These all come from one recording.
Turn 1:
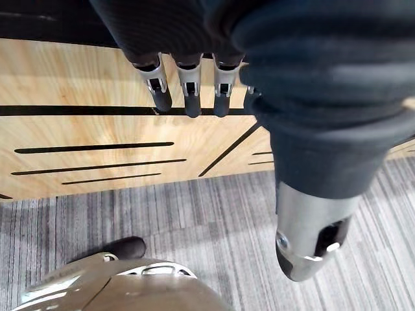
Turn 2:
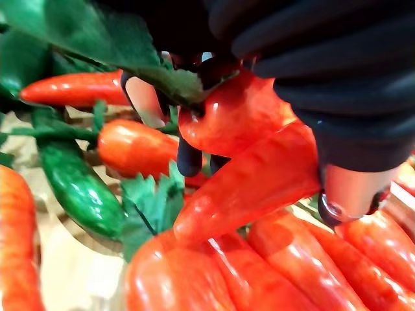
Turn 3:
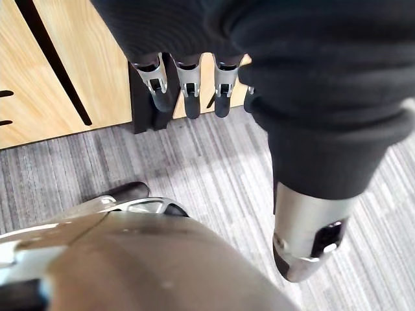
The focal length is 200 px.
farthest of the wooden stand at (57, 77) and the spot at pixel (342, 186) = The wooden stand at (57, 77)
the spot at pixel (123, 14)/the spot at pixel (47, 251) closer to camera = The spot at pixel (123, 14)
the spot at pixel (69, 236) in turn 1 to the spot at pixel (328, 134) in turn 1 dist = 67.8 cm
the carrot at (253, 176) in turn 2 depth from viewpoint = 7.8 cm
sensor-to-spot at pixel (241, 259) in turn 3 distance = 14.8 cm
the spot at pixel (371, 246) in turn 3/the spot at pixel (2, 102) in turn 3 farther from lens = The spot at pixel (371, 246) in turn 3
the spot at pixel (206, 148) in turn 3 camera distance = 67.1 cm
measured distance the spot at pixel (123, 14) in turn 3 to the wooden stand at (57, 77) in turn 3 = 33.7 cm
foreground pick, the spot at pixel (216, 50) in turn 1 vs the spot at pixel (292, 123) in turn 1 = The spot at pixel (292, 123) in turn 1
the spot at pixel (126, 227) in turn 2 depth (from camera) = 10.1 cm
